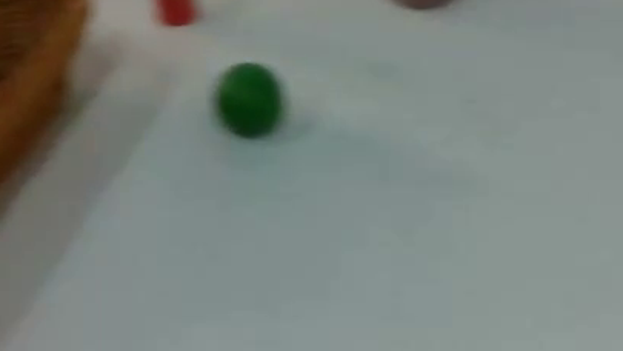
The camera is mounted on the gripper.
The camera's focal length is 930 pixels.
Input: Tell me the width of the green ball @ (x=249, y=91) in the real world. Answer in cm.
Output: 4.2cm wide.
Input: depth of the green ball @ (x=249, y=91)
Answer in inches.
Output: Close to 22.7in.
